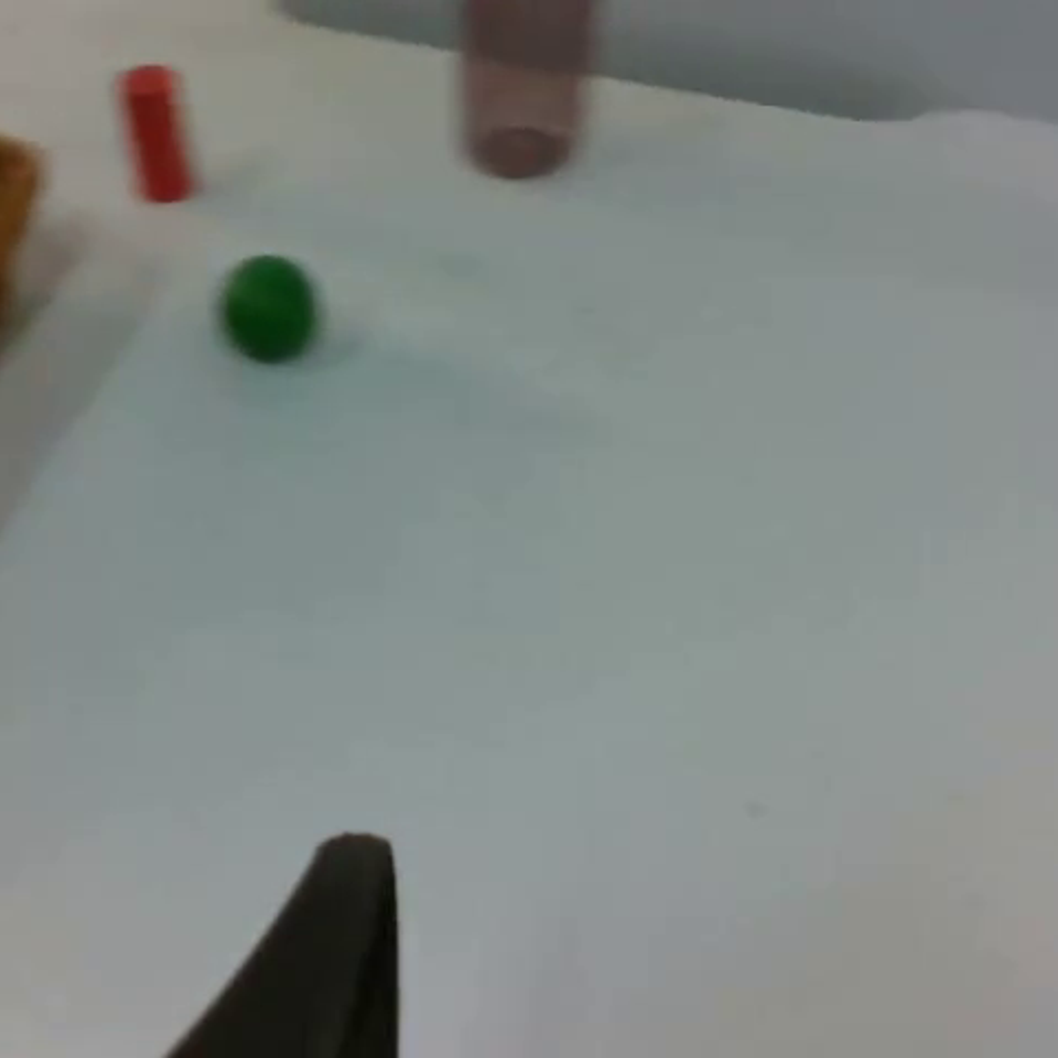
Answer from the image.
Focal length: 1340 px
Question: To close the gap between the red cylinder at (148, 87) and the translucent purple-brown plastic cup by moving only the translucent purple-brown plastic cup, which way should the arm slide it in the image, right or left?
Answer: left

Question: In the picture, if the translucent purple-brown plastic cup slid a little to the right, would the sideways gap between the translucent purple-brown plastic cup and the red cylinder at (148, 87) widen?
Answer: yes

